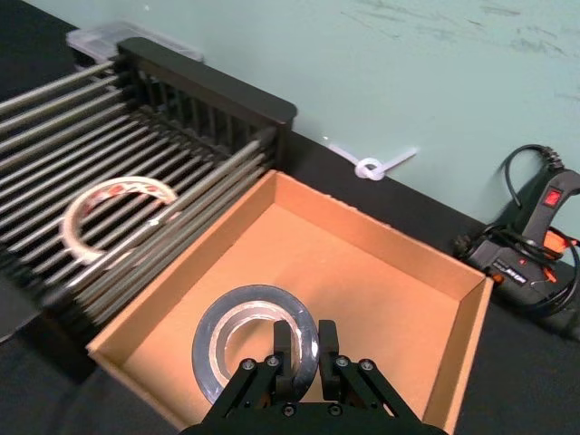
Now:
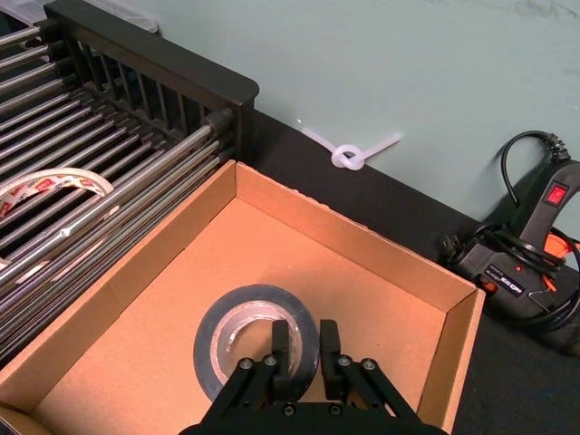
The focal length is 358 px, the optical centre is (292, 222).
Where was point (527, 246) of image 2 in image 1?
[529, 242]
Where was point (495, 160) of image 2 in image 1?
[500, 170]
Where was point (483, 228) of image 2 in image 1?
[491, 228]
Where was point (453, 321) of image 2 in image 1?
[465, 309]
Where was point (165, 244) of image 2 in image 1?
[219, 239]
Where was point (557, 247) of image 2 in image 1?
[556, 243]
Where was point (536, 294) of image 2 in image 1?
[538, 283]
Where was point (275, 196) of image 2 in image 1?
[309, 200]
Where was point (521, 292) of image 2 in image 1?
[525, 282]
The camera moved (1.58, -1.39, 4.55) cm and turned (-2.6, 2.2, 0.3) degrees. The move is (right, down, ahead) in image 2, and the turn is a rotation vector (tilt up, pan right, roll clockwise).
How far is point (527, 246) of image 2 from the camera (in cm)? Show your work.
In image 1: (529, 242)
Lens distortion: small
With the camera's turn undone = (529, 242) rotated by (2.6, -2.2, -0.3) degrees = (509, 224)
Shift in y = 224 − 246 = -22 px
Pixels from centre = 224 − 222 = 2 px
Depth = (focal length × move down − pixels from centre × move ahead) ÷ shift = (358 × (-1.39) − 2 × 4.55) ÷ (-22) = (-497.62 − 9.1) ÷ (-22) = -506.72 ÷ (-22) = 23.0 cm
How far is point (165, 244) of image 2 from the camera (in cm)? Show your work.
In image 1: (219, 239)
Lens distortion: small
With the camera's turn undone = (219, 239) rotated by (2.6, -2.2, -0.3) degrees = (205, 223)
Shift in x = 205 − 165 = 40 px
Pixels from centre = 205 − 292 = -87 px
Depth = (focal length × move right − pixels from centre × move ahead) ÷ shift = (358 × 1.58 − (-87) × 4.55) ÷ 40 = (565.64 − (-395.85)) ÷ 40 = 961.49 ÷ 40 = 24.0 cm
